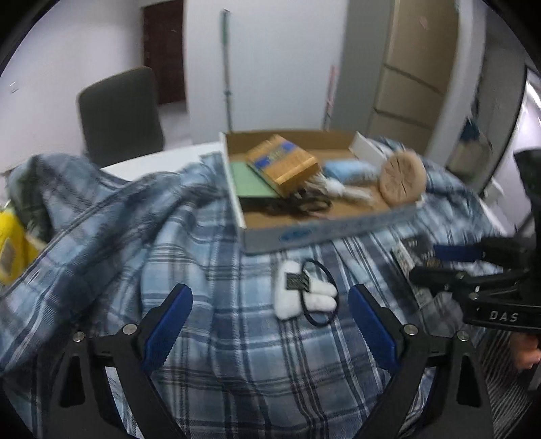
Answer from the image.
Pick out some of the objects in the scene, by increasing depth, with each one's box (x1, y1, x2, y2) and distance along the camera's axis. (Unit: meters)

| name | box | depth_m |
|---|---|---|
| white plush toy | [274, 260, 337, 320] | 0.145 |
| black hair tie | [298, 258, 339, 328] | 0.152 |
| cardboard box | [220, 130, 422, 254] | 0.174 |
| brown small box | [246, 135, 320, 197] | 0.213 |
| green notebook | [230, 162, 280, 198] | 0.228 |
| gray office chair | [77, 67, 164, 167] | 0.593 |

